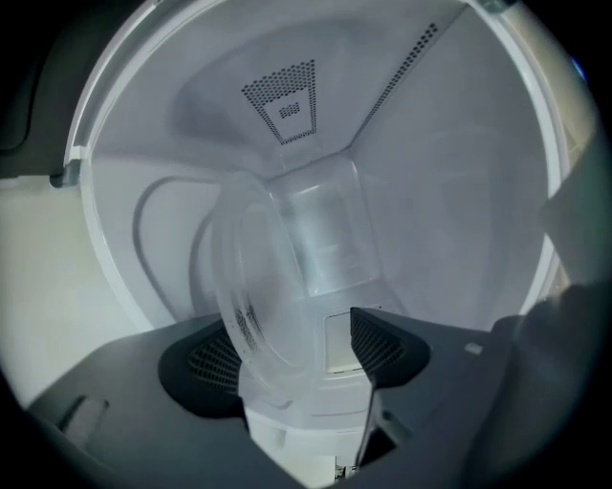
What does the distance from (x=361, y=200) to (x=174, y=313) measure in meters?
0.30

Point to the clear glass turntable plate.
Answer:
[278, 267]

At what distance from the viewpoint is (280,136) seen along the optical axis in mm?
152

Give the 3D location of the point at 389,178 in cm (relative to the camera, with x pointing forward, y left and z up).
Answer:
(14.9, -10.4, 7.9)

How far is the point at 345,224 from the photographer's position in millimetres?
274

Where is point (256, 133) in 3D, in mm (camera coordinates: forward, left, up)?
(127, 48, 117)

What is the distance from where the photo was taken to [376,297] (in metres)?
0.24

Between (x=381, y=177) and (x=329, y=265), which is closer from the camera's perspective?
(x=381, y=177)

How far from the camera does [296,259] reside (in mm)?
294

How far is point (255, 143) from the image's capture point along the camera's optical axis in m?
0.14

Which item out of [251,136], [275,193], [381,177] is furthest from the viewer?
[275,193]

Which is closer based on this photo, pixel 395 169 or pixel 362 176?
pixel 395 169

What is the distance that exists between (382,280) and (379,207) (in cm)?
15.0

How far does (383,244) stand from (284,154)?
0.22m

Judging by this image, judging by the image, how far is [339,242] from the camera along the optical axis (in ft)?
0.93

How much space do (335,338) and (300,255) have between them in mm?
166

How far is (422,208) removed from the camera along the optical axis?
0.362 ft

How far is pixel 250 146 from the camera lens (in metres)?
0.14
